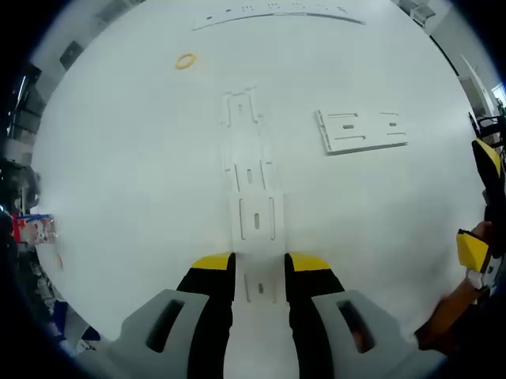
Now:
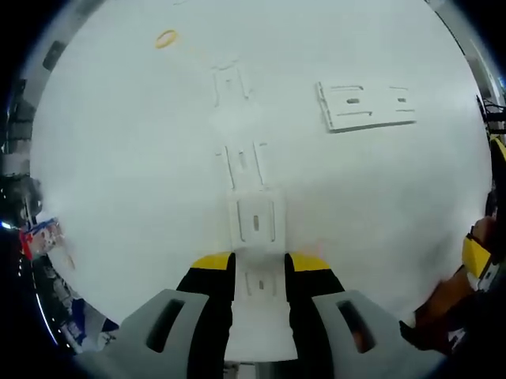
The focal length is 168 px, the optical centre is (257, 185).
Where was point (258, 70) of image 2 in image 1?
[267, 99]
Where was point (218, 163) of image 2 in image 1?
[226, 177]
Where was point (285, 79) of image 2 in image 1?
[289, 107]
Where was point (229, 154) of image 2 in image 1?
[237, 169]
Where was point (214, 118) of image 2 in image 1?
[225, 136]
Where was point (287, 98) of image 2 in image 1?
[291, 123]
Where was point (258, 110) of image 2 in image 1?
[265, 132]
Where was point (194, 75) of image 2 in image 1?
[209, 98]
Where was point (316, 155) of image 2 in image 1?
[316, 174]
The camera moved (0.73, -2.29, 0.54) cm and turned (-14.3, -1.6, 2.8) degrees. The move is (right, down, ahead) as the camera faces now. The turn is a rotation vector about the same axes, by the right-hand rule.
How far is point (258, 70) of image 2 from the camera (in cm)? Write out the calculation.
Match in image 1: (267, 99)
Lens distortion: too large to triangulate
Depth by eye ~ 12.4 cm
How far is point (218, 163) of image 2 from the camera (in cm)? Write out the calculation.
Match in image 1: (226, 177)
Lens distortion: small
Corrected for the turn = (226, 177) rotated by (14.3, 1.6, -2.8) degrees = (228, 135)
Parallax in y = 135 - 163 = -28 px
Pixels from centre = 135 - 185 = -50 px
Depth = (focal length * move down - pixels from centre * move ahead) / parallax = (168 * (-2.29) - (-50) * 0.54) / (-28) = (-384.72 - (-27)) / (-28) = -357.72 / (-28) = 12.8 cm
